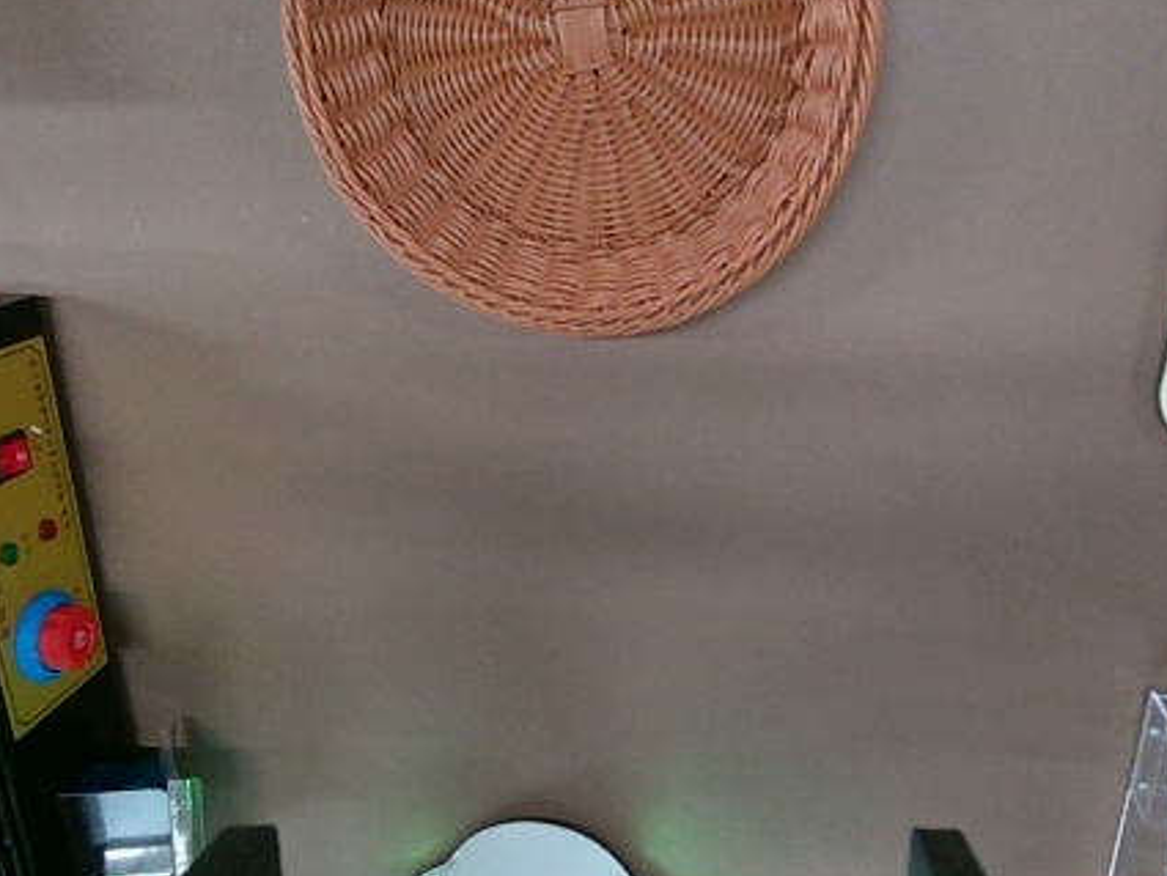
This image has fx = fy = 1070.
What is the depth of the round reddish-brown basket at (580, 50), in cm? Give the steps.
Real size ~ 28.7 cm
Opposite edges: (295, 82), (871, 82)
Size in the image = 871 - 295 = 576 px
Distance from the camera = focal length * real size / size in the image = 1070 * 28.7 / 576 = 53.3 cm
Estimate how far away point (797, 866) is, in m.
0.750
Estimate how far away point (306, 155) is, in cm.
60.0
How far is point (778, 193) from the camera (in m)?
0.544
